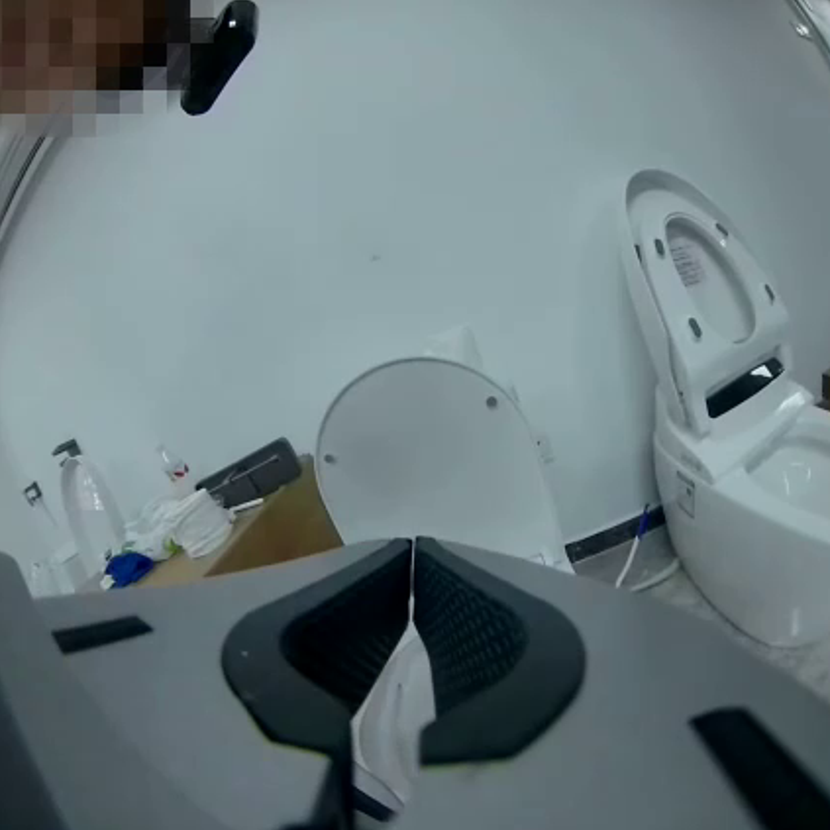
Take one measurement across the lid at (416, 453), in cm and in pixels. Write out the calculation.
Actual size ≈ 37.1 cm
Opposite edges: (316, 441), (546, 469)
Apparent size = √((546 − 316)² + (469 − 441)²) = 232 px
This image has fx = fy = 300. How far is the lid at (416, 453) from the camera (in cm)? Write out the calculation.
Depth = focal length × actual size ÷ apparent size = 300 × 37.1 ÷ 232 = 48.0 cm
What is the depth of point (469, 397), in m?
0.430
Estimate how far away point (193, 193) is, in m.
0.642
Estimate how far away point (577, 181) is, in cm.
59.3
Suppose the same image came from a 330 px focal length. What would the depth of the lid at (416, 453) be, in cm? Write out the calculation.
Depth = focal length × actual size ÷ apparent size = 330 × 37.1 ÷ 232 = 52.8 cm
